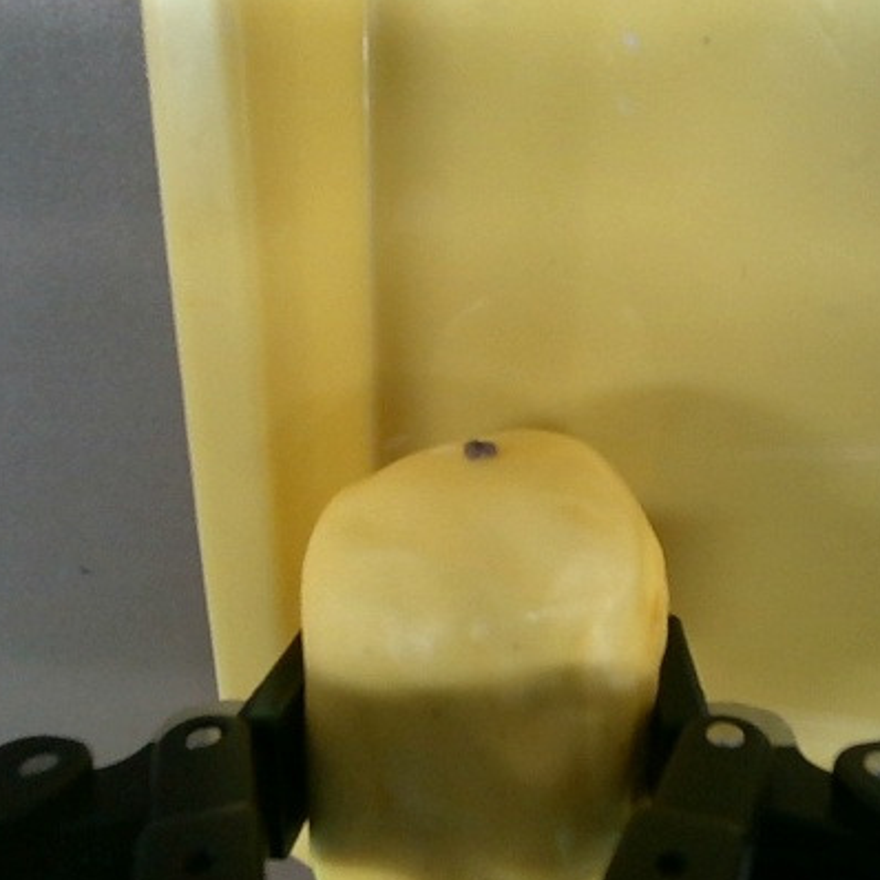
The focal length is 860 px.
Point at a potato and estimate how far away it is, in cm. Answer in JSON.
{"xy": [487, 582], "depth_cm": 12.2}
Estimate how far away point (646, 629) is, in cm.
13.0
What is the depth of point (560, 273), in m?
0.156
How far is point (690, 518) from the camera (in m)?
0.173
